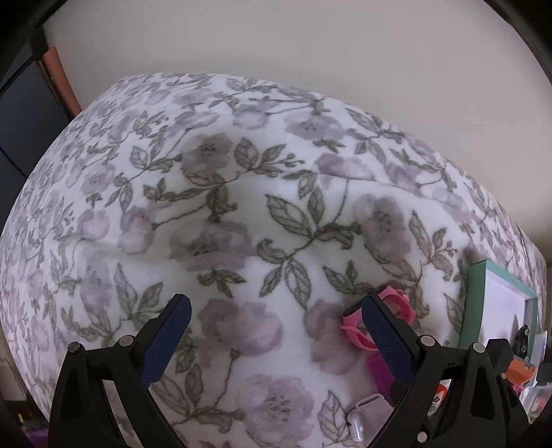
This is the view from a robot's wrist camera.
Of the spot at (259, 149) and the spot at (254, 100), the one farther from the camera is the spot at (254, 100).
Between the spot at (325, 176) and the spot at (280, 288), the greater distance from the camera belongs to the spot at (325, 176).
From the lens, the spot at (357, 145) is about 8.9 inches away.
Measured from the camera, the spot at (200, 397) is 5.0 inches away.
